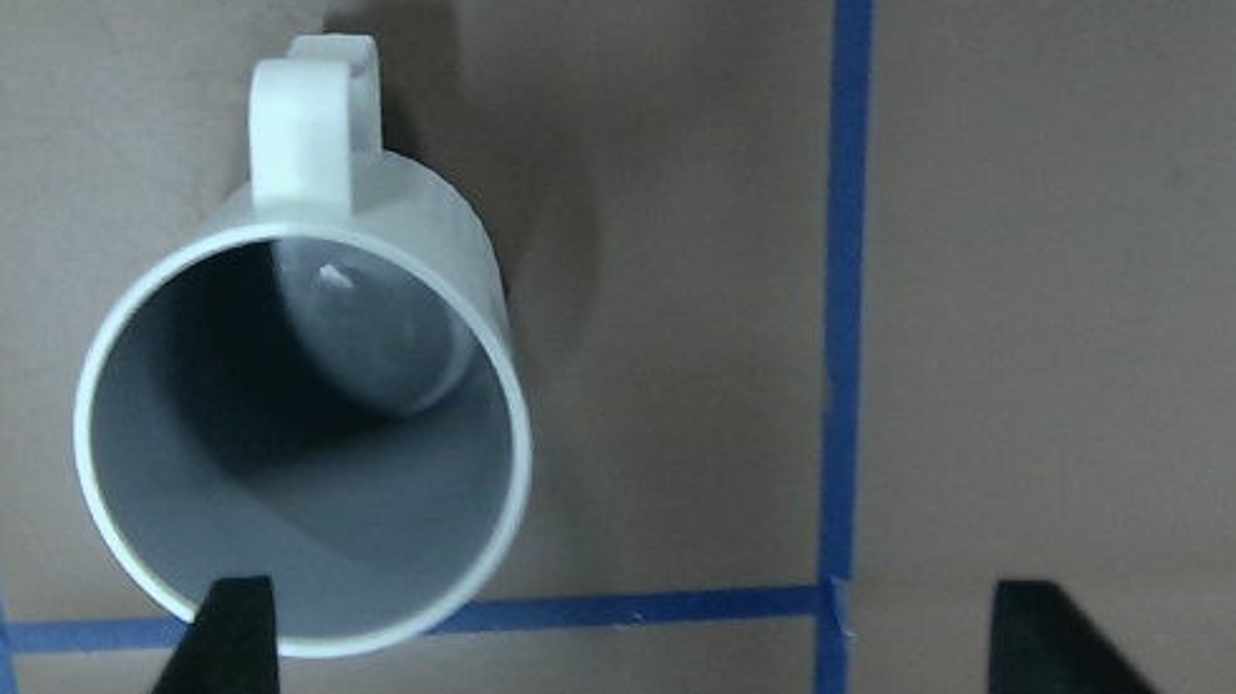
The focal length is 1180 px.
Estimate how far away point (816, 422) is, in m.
0.32
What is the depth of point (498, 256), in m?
0.31
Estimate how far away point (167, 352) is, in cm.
25.1
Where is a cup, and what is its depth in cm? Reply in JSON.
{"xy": [298, 410], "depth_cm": 30.1}
